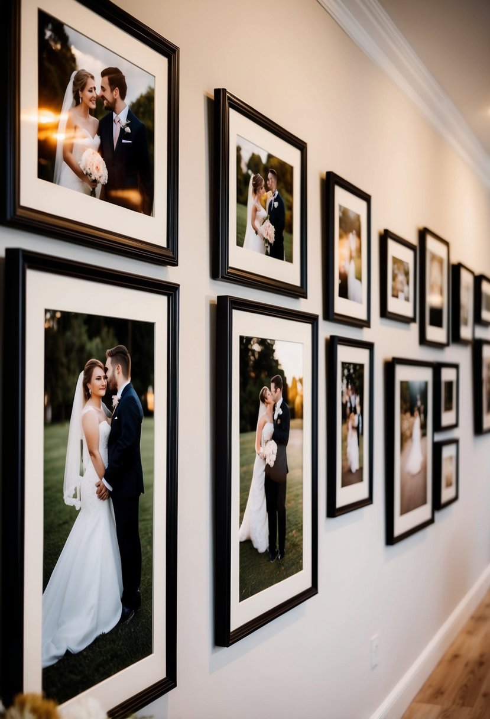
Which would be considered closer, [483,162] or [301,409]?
[301,409]

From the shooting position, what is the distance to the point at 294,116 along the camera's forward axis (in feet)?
6.62

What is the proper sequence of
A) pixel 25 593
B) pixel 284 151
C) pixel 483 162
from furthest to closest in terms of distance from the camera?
pixel 483 162 > pixel 284 151 > pixel 25 593

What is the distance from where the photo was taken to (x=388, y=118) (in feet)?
9.24

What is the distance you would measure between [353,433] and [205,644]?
1.07 metres

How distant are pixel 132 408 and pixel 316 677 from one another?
52.5 inches

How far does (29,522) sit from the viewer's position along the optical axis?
3.42ft

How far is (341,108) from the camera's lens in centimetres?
236

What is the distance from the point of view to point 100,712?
2.70 ft

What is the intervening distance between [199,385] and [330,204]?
97 cm

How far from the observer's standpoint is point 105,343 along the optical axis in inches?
47.6

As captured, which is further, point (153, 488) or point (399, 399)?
point (399, 399)

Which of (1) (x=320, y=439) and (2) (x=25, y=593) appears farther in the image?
(1) (x=320, y=439)

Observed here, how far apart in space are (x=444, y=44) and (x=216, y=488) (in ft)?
7.61

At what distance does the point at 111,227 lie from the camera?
1.24 metres

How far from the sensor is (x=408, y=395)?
2912 mm

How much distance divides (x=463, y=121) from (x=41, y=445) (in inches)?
136

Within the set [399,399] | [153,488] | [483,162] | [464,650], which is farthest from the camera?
[483,162]

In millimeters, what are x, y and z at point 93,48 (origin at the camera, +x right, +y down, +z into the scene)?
(-287, -586, 1199)

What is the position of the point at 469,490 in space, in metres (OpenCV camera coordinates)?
(1.42, 0.83, 4.02)

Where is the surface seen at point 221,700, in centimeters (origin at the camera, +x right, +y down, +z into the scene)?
(-6, 85, 158)

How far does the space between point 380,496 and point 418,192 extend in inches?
59.4

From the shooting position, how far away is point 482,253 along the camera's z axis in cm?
445
